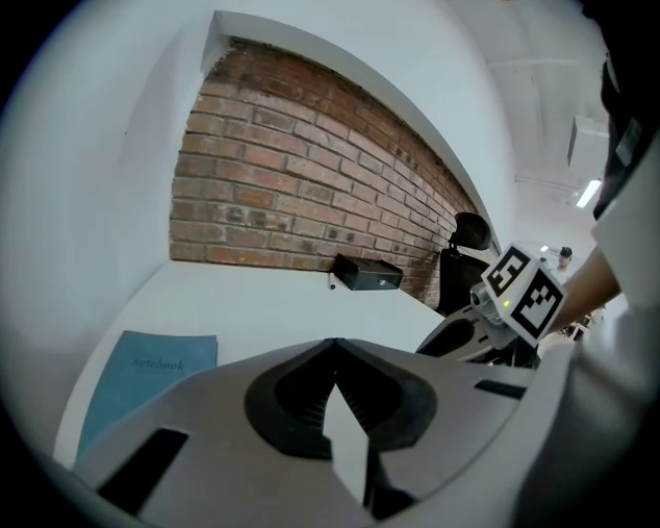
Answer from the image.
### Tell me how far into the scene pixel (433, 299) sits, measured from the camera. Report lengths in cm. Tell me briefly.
The distance between the lens and pixel (433, 299) is 121.0 cm.

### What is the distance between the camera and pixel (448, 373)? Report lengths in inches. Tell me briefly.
The camera sees pixel (448, 373) at a depth of 1.9 in.

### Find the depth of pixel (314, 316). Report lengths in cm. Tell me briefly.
Pixel (314, 316) is at a depth of 32.5 cm.

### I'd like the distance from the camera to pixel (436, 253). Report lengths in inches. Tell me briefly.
In this image, the depth of pixel (436, 253) is roughly 38.0 in.

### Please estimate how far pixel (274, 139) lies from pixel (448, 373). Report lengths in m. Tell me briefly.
Measured point to point, pixel (274, 139) and pixel (448, 373) are 0.544 m apart.

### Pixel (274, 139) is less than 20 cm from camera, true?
No

